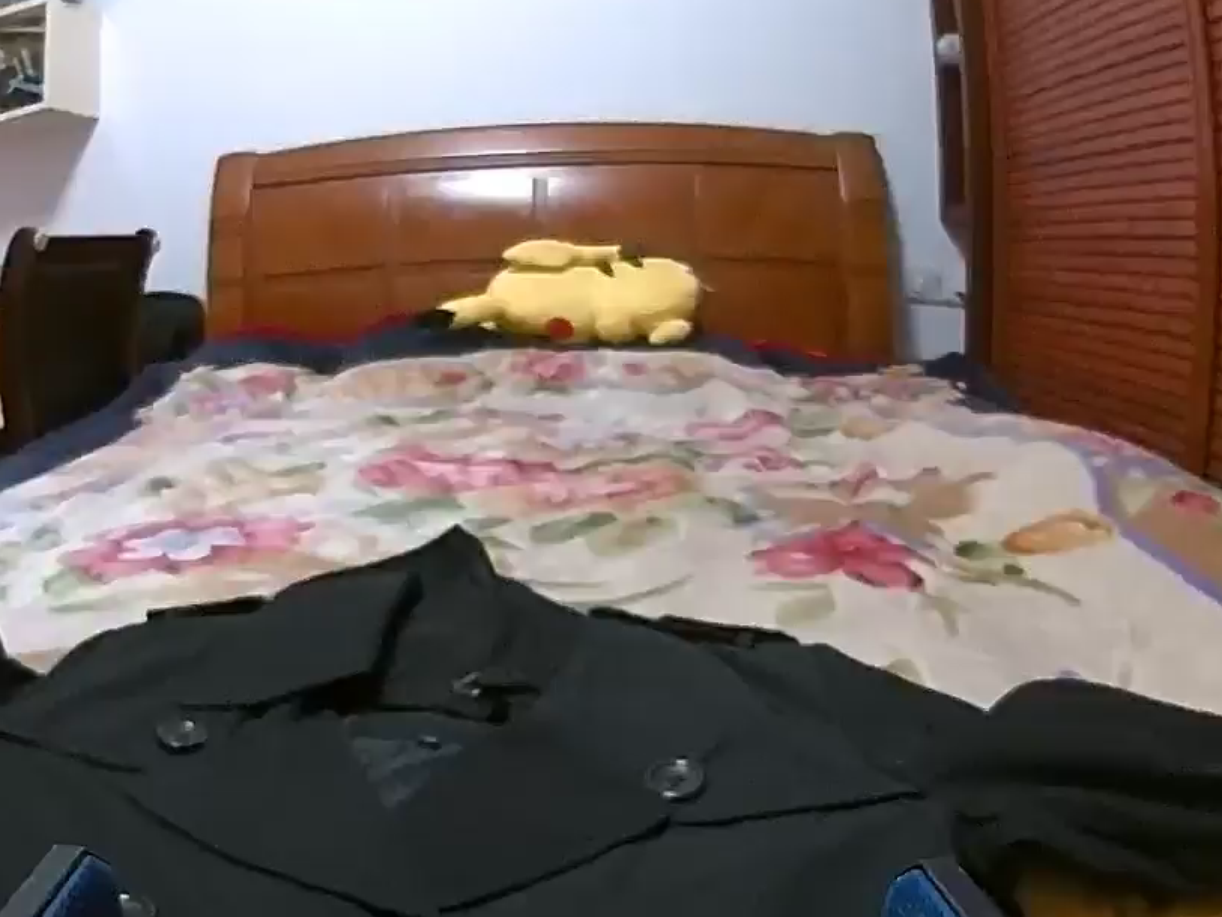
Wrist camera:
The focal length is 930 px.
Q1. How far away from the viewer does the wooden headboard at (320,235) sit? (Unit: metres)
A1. 1.86 meters

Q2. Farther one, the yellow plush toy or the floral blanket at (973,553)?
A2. the yellow plush toy

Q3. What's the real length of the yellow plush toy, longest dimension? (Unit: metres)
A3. 0.38 meters

